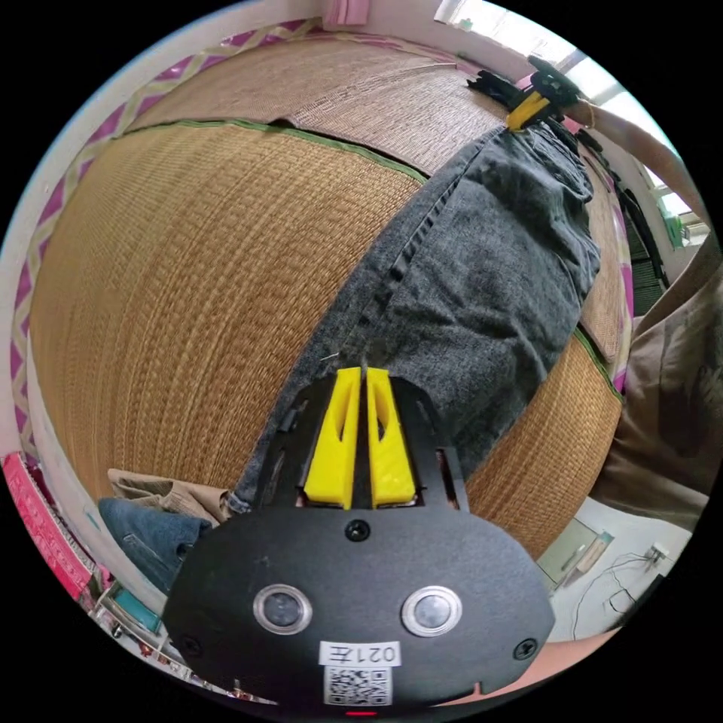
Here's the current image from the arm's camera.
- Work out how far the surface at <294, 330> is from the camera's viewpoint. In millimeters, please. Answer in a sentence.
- From where the picture was taken, the surface at <294, 330> is about 240 millimeters away.
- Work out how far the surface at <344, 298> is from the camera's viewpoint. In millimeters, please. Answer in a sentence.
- From where the picture was taken, the surface at <344, 298> is about 231 millimeters away.
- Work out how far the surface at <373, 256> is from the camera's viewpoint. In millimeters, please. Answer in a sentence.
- From where the picture was taken, the surface at <373, 256> is about 232 millimeters away.
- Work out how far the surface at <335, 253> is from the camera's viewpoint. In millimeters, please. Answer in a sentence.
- From where the picture was taken, the surface at <335, 253> is about 238 millimeters away.
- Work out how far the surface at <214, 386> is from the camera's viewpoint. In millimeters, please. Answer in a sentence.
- From where the picture was taken, the surface at <214, 386> is about 235 millimeters away.
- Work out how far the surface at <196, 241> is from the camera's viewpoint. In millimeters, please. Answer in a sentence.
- From where the picture was taken, the surface at <196, 241> is about 218 millimeters away.
